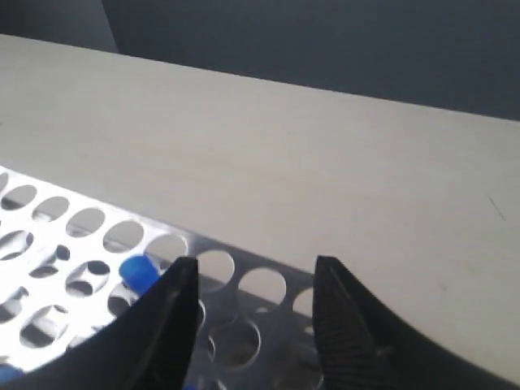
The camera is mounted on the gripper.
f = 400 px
Prompt: Compute the lateral displacement of the blue cap from the center of the fingertips. In cm, please.
Response: 4.2 cm left or so.

Prompt: Estimate how much forward motion is left before the fingertips come level with the blue cap. In cm, please.
Response: About 2.1 cm.

